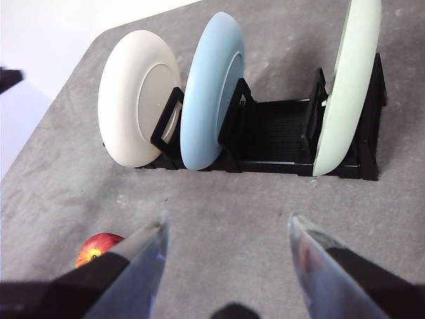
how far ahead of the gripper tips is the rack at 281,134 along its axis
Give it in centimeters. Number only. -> 31.8
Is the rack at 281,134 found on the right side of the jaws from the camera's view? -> Yep
